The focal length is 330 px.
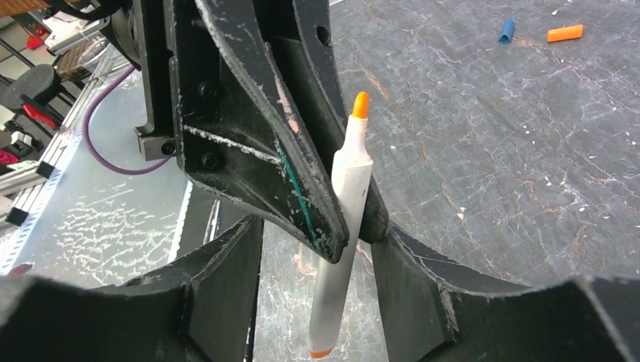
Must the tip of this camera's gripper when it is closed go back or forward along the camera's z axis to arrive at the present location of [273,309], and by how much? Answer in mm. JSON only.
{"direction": "forward", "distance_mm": 169}

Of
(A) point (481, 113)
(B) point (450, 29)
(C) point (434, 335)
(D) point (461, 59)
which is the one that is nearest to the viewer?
(C) point (434, 335)

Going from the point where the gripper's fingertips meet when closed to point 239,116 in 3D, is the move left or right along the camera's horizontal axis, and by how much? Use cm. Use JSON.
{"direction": "left", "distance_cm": 2.9}

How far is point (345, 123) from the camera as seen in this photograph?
118mm

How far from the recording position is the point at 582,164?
0.281 metres

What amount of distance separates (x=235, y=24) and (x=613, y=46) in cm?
40.9

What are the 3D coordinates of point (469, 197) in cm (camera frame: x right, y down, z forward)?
(14.1, 1.5, 30.4)

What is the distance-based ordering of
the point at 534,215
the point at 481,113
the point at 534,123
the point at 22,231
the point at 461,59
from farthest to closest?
the point at 22,231 → the point at 461,59 → the point at 481,113 → the point at 534,123 → the point at 534,215

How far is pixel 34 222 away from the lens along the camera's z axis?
57.7 centimetres

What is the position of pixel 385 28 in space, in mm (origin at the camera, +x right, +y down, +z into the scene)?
(102, -235, 495)

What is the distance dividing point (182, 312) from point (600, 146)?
1.168ft

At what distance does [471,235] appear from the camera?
0.285 meters

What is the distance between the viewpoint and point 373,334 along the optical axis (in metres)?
0.272

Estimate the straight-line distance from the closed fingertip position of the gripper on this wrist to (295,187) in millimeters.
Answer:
45

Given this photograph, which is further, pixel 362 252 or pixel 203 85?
pixel 362 252

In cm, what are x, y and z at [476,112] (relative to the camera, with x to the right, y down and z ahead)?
(17.1, -7.5, 35.1)

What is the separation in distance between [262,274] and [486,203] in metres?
0.231

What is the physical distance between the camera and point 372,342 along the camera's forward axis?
269mm

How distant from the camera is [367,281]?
0.298 metres

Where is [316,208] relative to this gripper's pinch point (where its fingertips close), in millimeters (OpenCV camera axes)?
(1, -8, -47)

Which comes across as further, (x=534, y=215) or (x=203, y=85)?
(x=534, y=215)

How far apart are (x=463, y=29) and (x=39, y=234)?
73.5 centimetres

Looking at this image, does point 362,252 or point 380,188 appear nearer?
point 362,252

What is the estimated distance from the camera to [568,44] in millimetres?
354

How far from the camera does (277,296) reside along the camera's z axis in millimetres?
325

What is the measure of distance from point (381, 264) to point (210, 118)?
0.088m

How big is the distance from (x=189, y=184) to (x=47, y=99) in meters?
1.753
